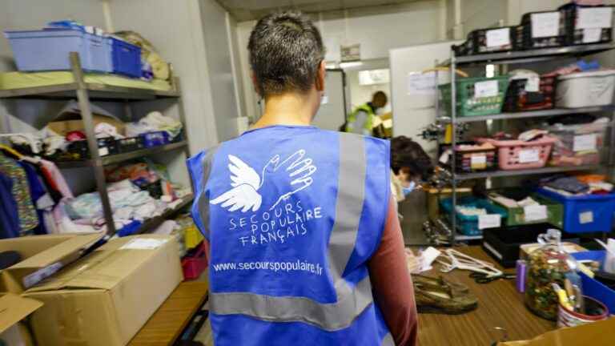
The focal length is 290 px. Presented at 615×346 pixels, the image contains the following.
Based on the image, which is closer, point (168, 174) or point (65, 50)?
point (65, 50)

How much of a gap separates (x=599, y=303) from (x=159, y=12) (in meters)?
3.25

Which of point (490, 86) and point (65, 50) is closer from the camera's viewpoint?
point (65, 50)

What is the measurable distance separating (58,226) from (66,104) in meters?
0.94

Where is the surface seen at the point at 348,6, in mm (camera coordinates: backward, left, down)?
(-3336, -472, -1903)

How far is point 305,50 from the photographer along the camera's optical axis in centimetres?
65

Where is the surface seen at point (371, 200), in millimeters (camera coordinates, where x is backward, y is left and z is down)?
(-551, -122, 52)

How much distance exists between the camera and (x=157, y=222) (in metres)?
2.23

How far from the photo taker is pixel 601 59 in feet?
7.82

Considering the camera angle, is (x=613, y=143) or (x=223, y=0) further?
(x=223, y=0)

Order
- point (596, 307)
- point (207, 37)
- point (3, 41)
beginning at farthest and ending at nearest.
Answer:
point (207, 37) → point (3, 41) → point (596, 307)

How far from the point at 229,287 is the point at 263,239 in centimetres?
14

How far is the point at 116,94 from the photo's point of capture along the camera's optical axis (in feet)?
7.26

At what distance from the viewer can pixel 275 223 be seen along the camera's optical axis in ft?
1.82

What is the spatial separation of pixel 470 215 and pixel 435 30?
86.8 inches

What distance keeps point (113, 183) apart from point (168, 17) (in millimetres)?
1520

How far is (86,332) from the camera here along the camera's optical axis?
985 mm

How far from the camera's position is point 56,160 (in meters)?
1.69

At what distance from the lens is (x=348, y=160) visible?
1.85ft

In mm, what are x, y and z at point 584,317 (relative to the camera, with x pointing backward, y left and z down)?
(-714, -678, 354)

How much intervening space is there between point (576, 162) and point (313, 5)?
111 inches

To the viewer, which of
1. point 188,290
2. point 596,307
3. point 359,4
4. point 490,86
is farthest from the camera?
point 359,4

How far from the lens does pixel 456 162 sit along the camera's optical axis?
88.6 inches
